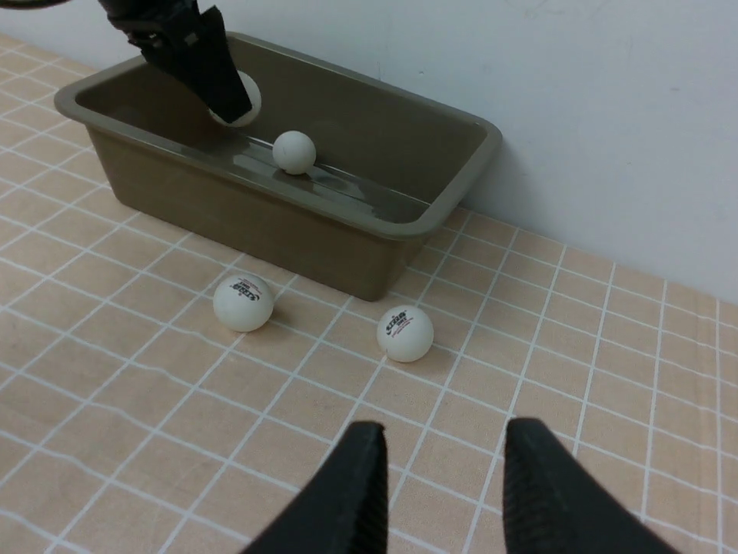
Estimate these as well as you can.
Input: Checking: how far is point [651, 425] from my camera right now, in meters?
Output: 0.481 meters
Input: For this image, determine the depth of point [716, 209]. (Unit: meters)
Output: 0.586 meters
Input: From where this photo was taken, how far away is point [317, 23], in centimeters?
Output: 65.7 centimeters
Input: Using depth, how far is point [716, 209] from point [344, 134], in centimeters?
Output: 34.5 centimeters
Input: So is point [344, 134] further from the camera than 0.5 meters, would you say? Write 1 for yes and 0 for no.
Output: 1
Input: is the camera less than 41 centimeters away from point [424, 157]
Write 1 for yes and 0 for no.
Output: 0
